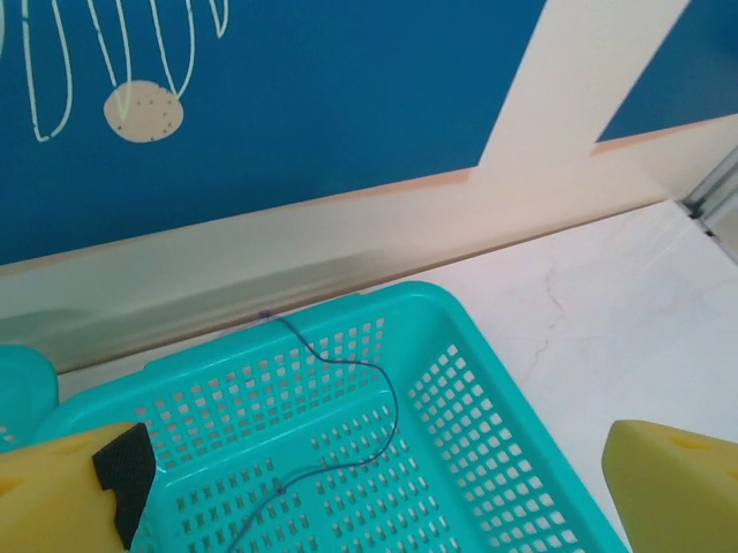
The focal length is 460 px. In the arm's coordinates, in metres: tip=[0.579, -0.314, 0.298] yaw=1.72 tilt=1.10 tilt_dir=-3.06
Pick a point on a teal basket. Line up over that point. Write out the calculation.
Teal basket: at (242, 411)
Where the gripper would land: below the picture
Error right in the picture ≈ -0.062 m
Error up in the picture ≈ 0.083 m
Picture right, in the arm's axes = (cos(yaw), sin(yaw)) = (cos(1.72), sin(1.72)) = (-0.149, 0.989)
Picture up, in the arm's axes = (-sin(yaw), cos(yaw)) = (-0.989, -0.149)
Move = error right × picture right + error up × picture up = -0.062 × (-0.149, 0.989) + 0.083 × (-0.989, -0.149) = (-0.073, -0.074) m
Target = tip + move = (0.579, -0.314) + (-0.073, -0.074) = (0.506, -0.388) m
Distance to move = √((-0.073)² + (-0.074)²) = 0.104 m
Lined up before moving (within 0.02 m)? 0.104 ≥ 0.02, so no
